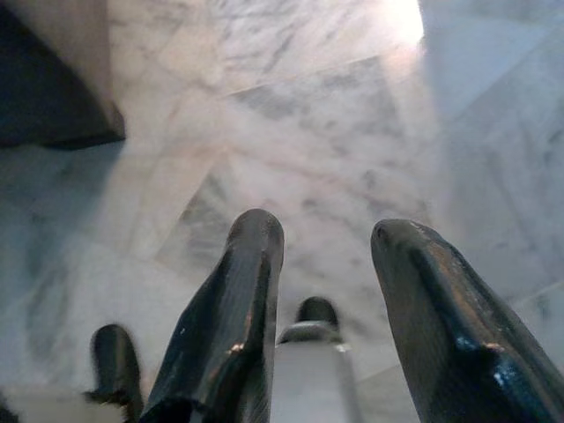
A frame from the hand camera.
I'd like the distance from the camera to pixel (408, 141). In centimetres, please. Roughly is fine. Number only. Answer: 64
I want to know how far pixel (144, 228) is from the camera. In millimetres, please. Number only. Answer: 652
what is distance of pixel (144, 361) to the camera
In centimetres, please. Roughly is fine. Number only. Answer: 62
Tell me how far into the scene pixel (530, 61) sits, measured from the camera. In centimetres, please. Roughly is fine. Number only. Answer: 65
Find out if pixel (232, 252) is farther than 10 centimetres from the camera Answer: No.
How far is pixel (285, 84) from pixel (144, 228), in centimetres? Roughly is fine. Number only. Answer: 38
